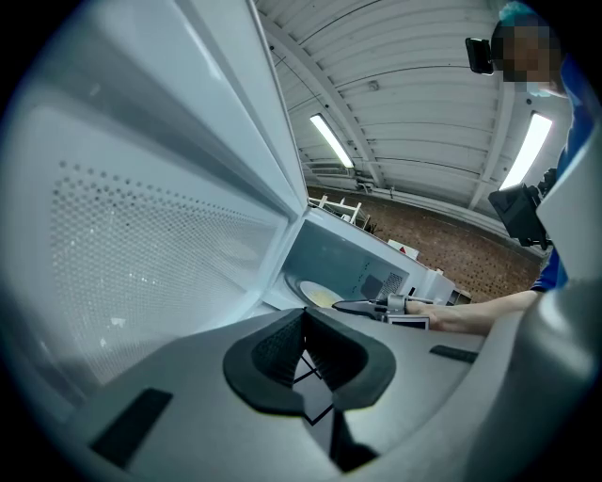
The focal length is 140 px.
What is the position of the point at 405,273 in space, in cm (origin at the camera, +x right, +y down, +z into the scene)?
(24.4, 7.7, 28.8)

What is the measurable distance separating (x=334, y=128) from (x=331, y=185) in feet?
6.551

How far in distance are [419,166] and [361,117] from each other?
49.87 inches

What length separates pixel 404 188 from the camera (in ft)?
9.045

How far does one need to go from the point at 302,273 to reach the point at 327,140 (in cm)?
236.1

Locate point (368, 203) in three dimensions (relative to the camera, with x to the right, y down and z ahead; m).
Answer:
(1.631, -0.909, 3.269)

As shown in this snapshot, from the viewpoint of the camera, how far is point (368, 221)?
313.6 cm

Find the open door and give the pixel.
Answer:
(142, 236)

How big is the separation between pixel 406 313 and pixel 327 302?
0.195m

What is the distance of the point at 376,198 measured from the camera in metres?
3.166

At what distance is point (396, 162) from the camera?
2121mm

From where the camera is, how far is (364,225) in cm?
305.0

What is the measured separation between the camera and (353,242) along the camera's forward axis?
282 mm

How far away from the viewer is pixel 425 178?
206.3cm

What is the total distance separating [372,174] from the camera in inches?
105.07

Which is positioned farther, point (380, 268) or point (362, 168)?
point (362, 168)

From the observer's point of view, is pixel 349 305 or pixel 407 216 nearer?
pixel 349 305

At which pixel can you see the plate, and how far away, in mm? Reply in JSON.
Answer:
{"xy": [319, 297], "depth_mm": 356}

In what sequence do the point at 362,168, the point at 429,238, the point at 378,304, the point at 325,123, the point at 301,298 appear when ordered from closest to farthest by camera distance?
1. the point at 378,304
2. the point at 301,298
3. the point at 325,123
4. the point at 429,238
5. the point at 362,168
